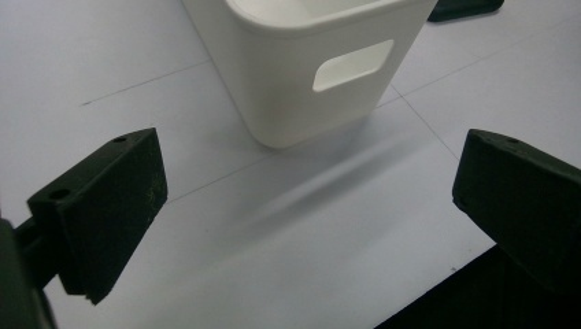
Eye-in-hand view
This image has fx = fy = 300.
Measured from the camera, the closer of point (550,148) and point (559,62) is point (550,148).
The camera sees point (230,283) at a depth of 15 centimetres.
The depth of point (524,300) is 15 centimetres.
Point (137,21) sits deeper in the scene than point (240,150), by 5 centimetres.
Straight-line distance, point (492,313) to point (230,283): 13 centimetres.
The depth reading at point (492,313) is 15 centimetres.
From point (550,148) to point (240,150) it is 21 centimetres.
